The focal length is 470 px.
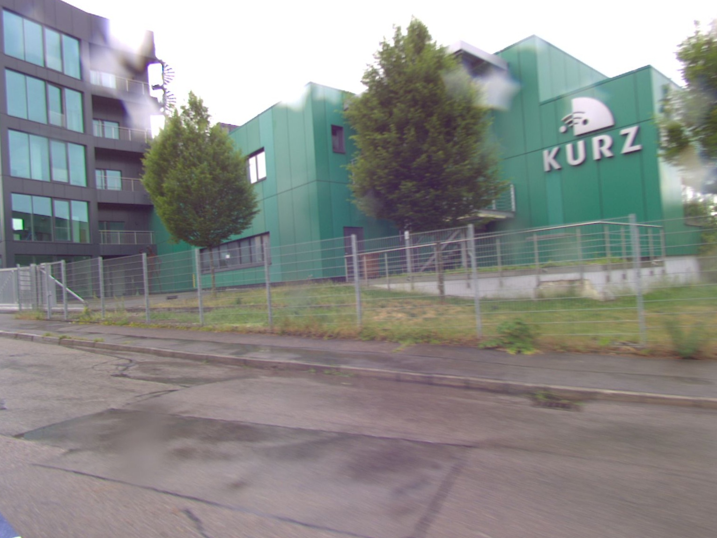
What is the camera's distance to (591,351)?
301 inches

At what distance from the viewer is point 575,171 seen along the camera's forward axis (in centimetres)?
1607

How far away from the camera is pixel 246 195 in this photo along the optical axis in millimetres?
19499

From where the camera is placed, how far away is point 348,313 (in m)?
12.0

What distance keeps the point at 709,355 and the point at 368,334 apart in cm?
553

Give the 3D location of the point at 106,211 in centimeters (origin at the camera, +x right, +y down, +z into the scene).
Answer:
(-2067, -459, 3758)

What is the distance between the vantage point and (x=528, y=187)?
17.3 meters

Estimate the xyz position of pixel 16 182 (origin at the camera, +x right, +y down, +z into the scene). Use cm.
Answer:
(-2288, -563, 3048)

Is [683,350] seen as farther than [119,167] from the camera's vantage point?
No

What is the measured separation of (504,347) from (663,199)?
961cm

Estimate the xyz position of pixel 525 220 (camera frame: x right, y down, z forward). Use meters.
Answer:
(6.15, -1.74, 17.41)

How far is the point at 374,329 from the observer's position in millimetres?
9570

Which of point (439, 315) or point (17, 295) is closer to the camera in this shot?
point (439, 315)

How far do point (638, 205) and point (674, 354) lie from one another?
901 centimetres

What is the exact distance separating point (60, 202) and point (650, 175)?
3583 centimetres

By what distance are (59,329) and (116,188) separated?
26.1 metres

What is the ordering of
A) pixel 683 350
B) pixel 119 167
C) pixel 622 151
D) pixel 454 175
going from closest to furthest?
pixel 683 350 → pixel 454 175 → pixel 622 151 → pixel 119 167

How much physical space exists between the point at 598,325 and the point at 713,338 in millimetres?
2116

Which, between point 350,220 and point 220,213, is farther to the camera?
point 350,220

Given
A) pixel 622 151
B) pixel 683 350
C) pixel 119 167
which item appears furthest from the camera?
pixel 119 167

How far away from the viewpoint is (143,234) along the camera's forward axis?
3779 cm

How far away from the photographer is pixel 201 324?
12.4m

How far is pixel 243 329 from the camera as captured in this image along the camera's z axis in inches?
451
